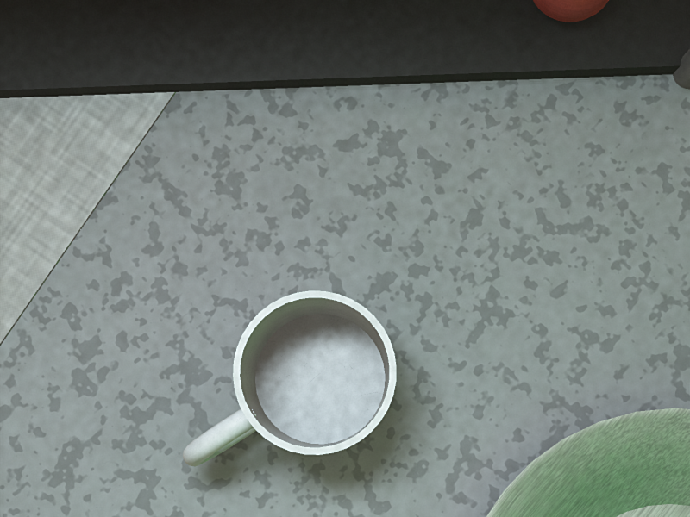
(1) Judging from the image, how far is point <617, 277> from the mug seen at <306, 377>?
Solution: roughly 16.5 cm
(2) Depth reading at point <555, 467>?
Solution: roughly 53.7 cm
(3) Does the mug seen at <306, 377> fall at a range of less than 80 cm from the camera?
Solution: yep
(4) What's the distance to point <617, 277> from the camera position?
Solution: roughly 56.9 cm
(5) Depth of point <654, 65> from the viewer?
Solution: roughly 56.7 cm
